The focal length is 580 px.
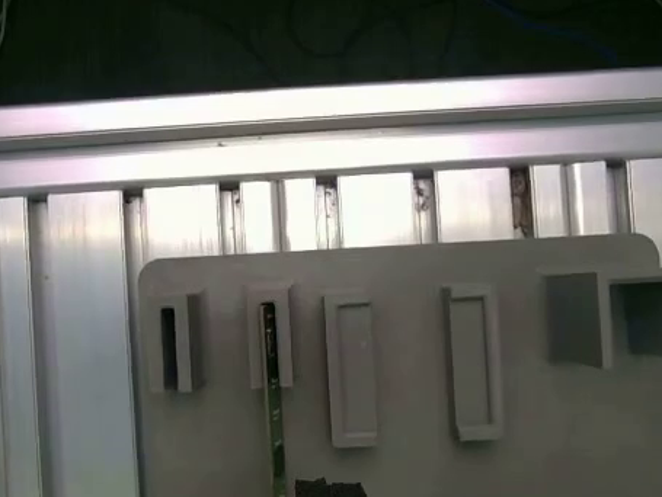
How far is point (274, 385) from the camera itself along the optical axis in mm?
207

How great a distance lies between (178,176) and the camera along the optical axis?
0.772 ft

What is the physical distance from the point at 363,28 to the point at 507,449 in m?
0.999

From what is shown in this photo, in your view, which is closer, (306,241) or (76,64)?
(306,241)

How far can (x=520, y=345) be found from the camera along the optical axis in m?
0.231

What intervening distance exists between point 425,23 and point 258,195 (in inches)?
38.51

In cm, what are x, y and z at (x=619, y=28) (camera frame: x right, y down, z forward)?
(53.7, -41.2, 113.7)

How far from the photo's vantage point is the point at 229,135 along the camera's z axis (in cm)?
24.2

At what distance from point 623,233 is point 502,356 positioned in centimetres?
7.4

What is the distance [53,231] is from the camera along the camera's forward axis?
229 millimetres

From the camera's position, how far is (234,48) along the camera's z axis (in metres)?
1.078

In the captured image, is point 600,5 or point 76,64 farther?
point 600,5

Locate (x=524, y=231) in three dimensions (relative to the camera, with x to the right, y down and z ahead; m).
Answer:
(0.080, -0.007, 0.245)

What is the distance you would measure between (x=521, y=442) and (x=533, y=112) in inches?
5.30

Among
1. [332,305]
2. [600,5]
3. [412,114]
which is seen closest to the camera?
[332,305]

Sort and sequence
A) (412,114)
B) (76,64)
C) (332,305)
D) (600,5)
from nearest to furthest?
1. (332,305)
2. (412,114)
3. (76,64)
4. (600,5)

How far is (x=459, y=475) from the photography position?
0.738 ft

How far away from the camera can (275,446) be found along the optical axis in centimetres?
21.7

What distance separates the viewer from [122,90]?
1.059 metres

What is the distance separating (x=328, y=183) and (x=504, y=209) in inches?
2.86

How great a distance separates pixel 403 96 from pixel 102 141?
12.6cm

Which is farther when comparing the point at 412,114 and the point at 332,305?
the point at 412,114

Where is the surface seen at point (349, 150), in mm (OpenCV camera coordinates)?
(7, -40, 241)
